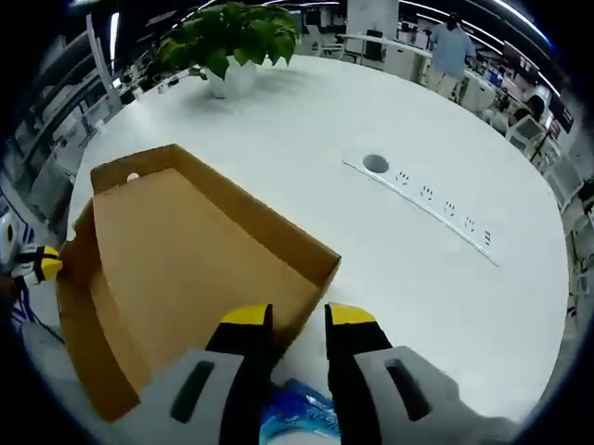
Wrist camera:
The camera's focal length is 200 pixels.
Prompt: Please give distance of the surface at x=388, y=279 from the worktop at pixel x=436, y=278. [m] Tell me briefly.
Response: Close to 0.063 m.

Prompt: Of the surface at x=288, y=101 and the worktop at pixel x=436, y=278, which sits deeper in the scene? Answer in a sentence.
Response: The surface at x=288, y=101 is the farther one.

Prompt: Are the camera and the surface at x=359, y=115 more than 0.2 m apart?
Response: Yes.

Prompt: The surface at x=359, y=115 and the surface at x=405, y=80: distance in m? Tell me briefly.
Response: Roughly 0.441 m.

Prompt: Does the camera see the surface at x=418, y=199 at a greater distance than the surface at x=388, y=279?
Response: Yes.

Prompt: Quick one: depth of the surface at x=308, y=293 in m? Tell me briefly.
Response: Somewhere near 0.163 m.

